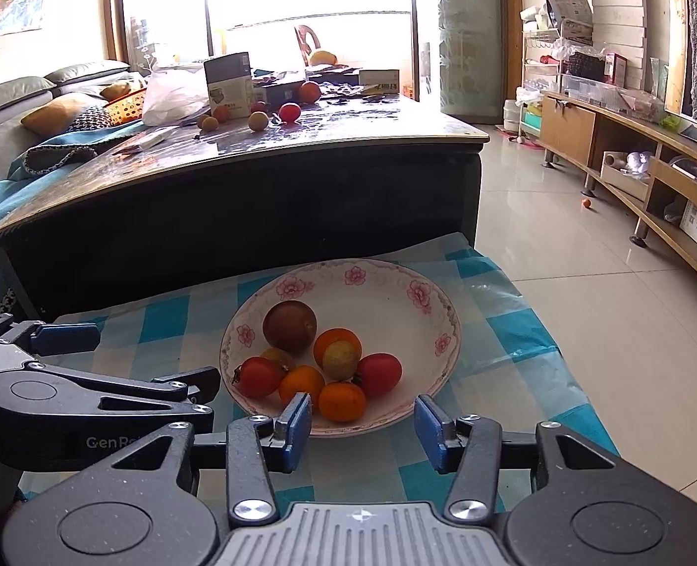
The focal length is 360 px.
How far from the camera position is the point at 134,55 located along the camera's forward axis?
2.028m

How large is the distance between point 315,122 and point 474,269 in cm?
25.7

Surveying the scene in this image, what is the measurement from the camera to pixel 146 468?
67mm

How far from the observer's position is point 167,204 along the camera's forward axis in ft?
1.110

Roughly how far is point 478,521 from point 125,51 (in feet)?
10.348

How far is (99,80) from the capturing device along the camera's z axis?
4.837 feet

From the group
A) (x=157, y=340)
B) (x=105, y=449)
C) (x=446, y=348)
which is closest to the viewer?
(x=105, y=449)

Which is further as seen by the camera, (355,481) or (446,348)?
(446,348)

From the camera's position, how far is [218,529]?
46 millimetres

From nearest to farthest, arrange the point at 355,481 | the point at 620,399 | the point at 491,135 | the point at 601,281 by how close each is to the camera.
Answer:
the point at 355,481 < the point at 620,399 < the point at 601,281 < the point at 491,135

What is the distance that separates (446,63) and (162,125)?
220.9cm

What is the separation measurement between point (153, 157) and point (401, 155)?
1.003ft

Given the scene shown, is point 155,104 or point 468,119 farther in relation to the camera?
point 468,119

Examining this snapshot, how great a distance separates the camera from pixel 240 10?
222.2 centimetres

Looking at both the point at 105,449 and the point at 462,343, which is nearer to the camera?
the point at 105,449

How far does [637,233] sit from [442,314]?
109.9 centimetres

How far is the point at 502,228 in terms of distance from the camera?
3.531 feet

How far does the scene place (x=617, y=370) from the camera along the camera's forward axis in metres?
0.566

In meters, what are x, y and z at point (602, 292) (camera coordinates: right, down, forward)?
(0.637, 0.011, 0.767)

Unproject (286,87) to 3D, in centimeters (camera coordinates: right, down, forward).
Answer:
(-12.0, -37.5, 62.8)

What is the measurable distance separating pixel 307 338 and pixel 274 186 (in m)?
0.154

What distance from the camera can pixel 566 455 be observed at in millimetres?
70

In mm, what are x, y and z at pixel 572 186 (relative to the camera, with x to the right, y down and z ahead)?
(978, -445, 1368)
